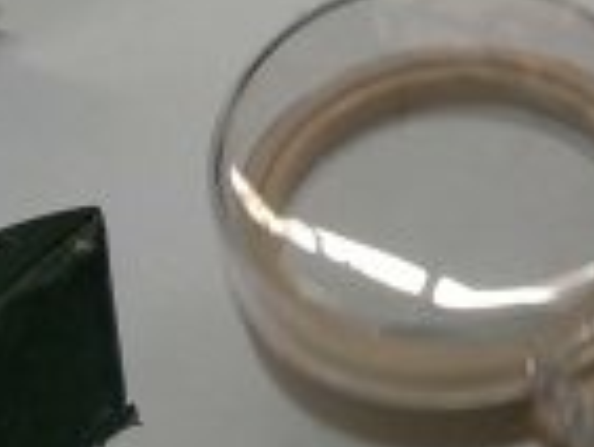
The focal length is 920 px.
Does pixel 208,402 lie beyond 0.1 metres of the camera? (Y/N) Y
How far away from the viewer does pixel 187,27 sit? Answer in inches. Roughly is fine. 14 inches
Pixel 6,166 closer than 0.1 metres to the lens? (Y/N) N
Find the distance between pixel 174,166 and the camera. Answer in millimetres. 312 millimetres
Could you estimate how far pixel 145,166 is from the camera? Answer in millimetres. 314 millimetres
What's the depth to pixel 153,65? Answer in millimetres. 349 millimetres
